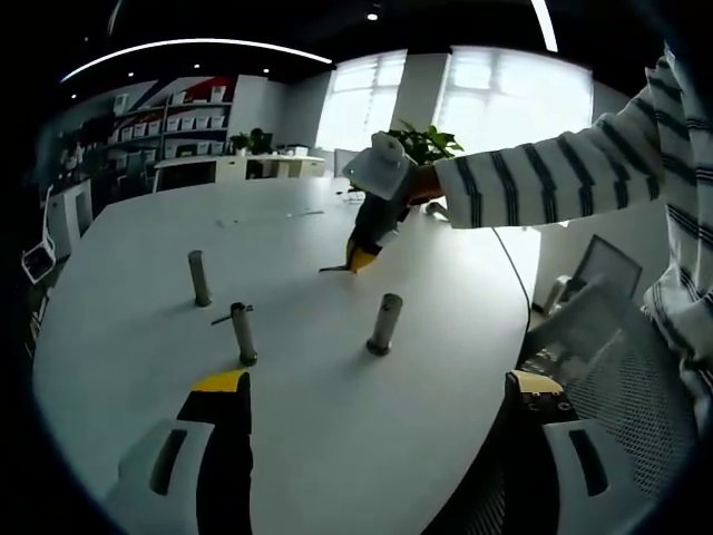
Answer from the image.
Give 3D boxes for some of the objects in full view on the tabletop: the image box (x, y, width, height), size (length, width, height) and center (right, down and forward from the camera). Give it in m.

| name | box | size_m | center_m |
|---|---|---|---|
| metal cylinder | [231, 303, 26, 63] | [0.016, 0.008, 0.065] | [-0.098, 0.060, 0.180] |

